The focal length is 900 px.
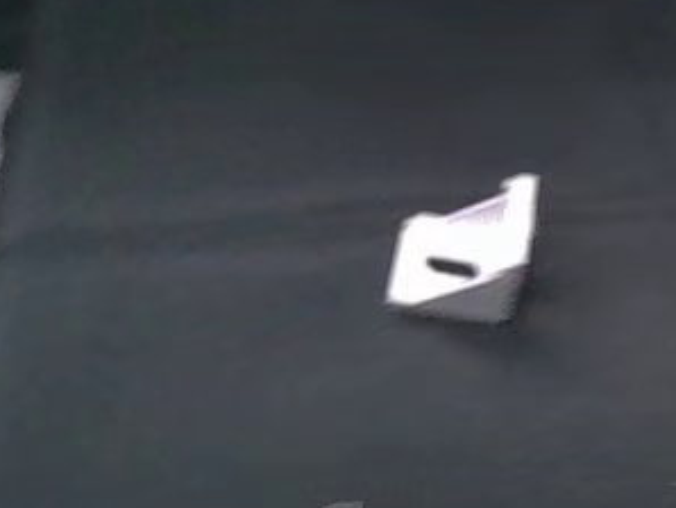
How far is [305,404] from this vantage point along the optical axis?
0.293 meters

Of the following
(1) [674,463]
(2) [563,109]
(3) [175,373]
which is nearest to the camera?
(1) [674,463]

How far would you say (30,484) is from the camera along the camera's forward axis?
284mm

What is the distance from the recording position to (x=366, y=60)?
372mm

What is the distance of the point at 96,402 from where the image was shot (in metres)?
0.296

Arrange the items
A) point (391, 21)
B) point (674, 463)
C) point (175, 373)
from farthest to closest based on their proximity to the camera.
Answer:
point (391, 21)
point (175, 373)
point (674, 463)

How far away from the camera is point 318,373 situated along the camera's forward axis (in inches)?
11.78

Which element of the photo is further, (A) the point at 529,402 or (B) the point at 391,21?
(B) the point at 391,21

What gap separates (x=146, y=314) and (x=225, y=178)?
6.0 cm

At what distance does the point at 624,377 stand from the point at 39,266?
0.203 meters

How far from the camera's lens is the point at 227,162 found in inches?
13.59

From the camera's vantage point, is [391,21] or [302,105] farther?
[391,21]

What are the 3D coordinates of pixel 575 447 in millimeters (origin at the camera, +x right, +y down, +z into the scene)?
(76, 63, 282)

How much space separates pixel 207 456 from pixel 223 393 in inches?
0.83

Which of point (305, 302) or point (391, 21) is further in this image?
point (391, 21)

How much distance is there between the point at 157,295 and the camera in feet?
1.036

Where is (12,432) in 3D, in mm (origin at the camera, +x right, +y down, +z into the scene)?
(-98, 54, 293)

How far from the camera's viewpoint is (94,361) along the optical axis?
0.304 metres

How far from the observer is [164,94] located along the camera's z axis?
36.3 centimetres

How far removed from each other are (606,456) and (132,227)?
182mm

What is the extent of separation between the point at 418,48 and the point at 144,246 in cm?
13.9

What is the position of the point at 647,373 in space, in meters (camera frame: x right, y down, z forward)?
(0.105, 0.041, 0.294)

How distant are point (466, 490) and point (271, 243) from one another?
0.111 metres
